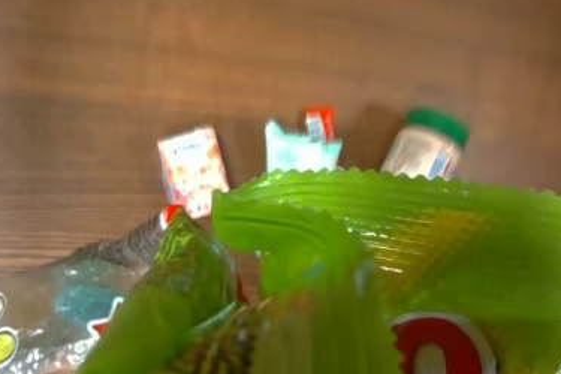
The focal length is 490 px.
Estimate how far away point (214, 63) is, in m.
0.47
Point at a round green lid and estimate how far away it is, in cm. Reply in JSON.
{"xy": [425, 117], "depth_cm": 48.6}
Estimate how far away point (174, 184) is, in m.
0.43
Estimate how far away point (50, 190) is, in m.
0.43
